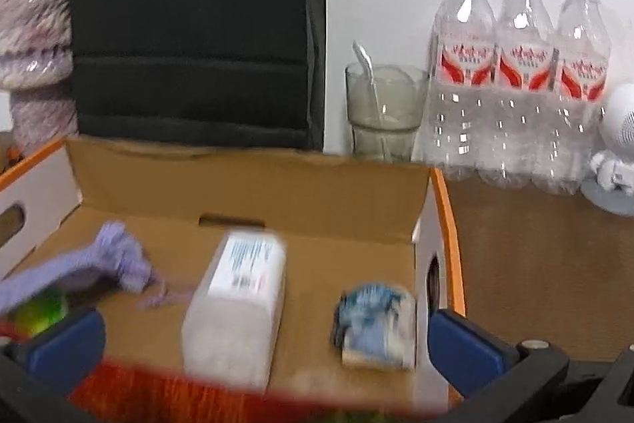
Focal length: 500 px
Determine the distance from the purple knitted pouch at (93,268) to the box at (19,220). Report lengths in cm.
10.6 centimetres
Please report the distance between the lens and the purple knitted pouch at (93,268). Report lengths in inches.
12.8 inches
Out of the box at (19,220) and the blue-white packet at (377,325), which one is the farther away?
the box
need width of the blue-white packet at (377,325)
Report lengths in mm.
50 millimetres
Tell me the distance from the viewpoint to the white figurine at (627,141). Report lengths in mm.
413 millimetres
